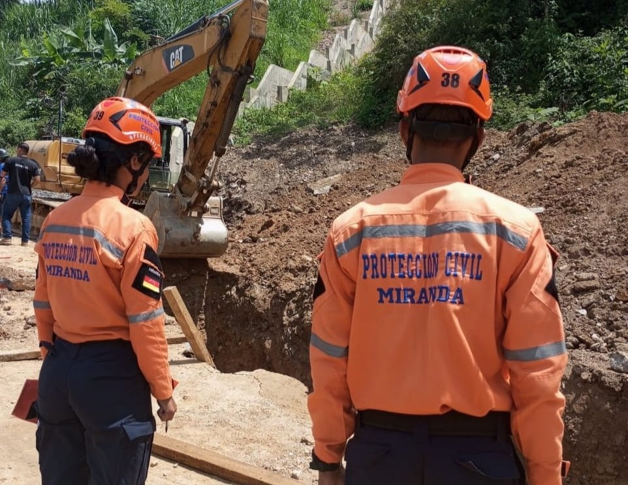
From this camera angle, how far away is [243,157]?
601 inches

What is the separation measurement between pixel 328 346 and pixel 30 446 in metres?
4.18

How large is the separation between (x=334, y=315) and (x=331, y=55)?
19.5 metres

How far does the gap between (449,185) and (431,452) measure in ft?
2.48

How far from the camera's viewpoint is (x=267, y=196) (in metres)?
13.5

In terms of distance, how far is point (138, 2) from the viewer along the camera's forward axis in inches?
1175

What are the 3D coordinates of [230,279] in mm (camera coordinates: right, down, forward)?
(-1257, 562, 10828)

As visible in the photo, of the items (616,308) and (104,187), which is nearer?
(104,187)

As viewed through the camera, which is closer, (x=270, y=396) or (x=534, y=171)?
(x=270, y=396)

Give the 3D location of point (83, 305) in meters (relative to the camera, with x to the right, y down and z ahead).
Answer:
(-0.97, 0.26, 3.02)

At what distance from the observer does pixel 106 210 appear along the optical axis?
10.1 feet

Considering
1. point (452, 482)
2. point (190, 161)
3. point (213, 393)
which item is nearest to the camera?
point (452, 482)

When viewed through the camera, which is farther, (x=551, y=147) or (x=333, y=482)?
(x=551, y=147)

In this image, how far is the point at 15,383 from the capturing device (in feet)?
22.3

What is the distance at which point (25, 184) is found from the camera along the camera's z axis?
528 inches

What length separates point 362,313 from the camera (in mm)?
2092

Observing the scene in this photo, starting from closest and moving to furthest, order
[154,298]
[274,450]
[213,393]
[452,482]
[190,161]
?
[452,482]
[154,298]
[274,450]
[213,393]
[190,161]

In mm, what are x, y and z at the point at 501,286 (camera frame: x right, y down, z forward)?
(522, 124, 2000)

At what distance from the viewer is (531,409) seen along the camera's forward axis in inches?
77.2

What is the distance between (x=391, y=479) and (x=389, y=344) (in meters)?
0.37

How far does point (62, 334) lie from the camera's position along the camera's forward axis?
121 inches

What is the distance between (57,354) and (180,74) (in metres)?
7.23

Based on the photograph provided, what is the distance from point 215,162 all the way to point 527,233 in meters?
7.68
